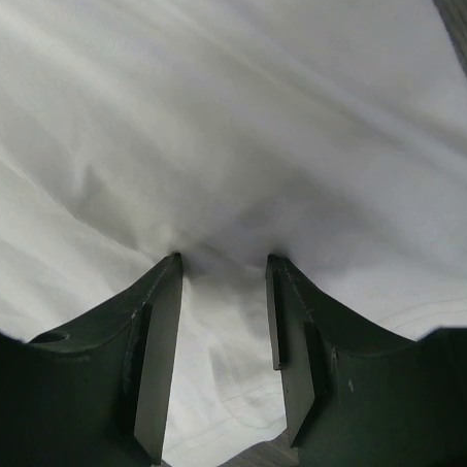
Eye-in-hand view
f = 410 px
**Question:** What's the sideways correction so the jaws line up with the white t-shirt at column 242, row 106?
**Answer:** Right 0.5cm.

**Question:** How deep is the white t-shirt at column 242, row 106 relative to the fingertips, in the gripper's pointing direction?
**Answer:** About 1.9cm.

